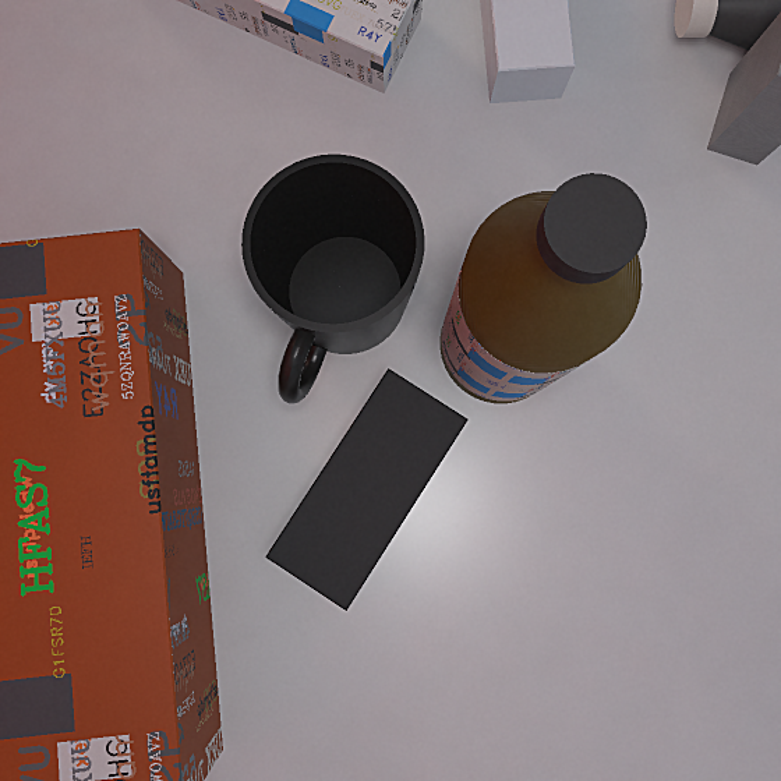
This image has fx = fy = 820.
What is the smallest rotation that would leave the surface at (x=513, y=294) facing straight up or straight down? 65°.
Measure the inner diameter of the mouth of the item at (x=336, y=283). 72 mm.
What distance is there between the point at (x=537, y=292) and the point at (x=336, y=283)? 194 mm.
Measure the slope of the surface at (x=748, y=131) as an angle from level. 90°.
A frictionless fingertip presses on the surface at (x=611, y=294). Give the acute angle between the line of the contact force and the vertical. 65°.
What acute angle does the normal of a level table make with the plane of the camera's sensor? 84°.
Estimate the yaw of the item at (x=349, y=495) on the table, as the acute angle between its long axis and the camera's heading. 33°.
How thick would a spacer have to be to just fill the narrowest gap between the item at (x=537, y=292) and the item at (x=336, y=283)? 16 mm.
